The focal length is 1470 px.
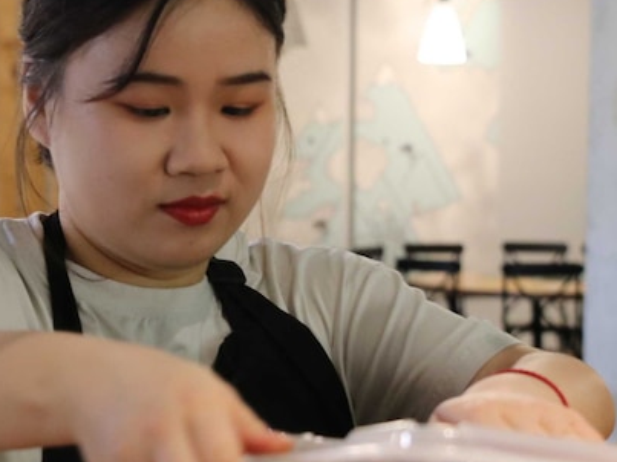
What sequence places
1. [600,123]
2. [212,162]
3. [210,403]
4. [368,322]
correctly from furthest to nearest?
[600,123], [368,322], [212,162], [210,403]

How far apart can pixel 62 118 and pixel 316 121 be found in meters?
6.68

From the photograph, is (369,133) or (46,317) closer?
(46,317)

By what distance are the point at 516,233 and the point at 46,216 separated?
775 centimetres

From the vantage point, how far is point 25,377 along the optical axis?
1072mm

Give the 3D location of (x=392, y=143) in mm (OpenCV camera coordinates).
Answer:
(492, -516, 8677)

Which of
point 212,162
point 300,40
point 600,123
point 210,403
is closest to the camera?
point 210,403

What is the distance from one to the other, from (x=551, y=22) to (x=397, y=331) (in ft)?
25.6

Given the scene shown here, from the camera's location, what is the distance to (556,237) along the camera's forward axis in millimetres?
9656

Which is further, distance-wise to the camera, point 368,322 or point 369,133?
point 369,133

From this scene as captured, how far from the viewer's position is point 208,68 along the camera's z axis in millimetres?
1595

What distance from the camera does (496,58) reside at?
9.22 meters

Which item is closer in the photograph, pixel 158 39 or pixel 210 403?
pixel 210 403

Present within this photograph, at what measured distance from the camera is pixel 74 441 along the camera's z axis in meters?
1.03

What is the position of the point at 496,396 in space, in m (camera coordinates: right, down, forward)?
(0.18, 0.15, 1.37)

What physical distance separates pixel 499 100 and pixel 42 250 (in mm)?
7639

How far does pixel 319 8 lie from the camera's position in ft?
27.1

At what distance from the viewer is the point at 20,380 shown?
108 centimetres

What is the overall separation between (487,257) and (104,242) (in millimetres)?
7741

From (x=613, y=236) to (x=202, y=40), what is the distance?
3.79 metres

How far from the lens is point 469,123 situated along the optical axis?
9.09m

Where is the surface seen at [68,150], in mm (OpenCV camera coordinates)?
(-275, -92, 1673)

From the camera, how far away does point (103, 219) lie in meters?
1.67
